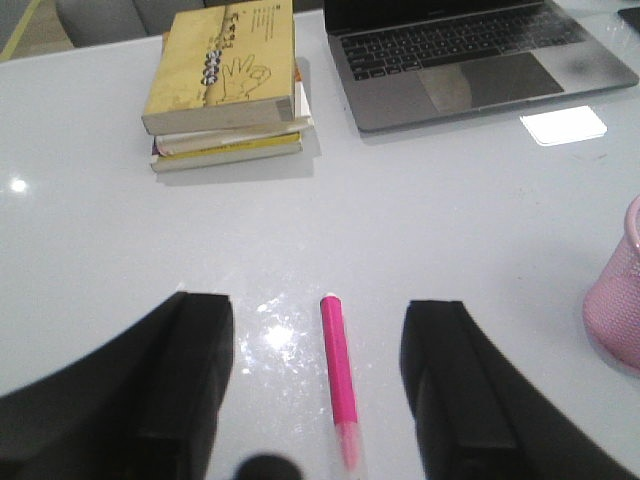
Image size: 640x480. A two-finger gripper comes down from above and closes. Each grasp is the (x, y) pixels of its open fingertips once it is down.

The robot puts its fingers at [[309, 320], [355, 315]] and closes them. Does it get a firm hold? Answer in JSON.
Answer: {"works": true}

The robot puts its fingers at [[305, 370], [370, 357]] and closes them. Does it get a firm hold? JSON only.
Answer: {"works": true}

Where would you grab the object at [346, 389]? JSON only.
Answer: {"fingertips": [[311, 370], [365, 363]]}

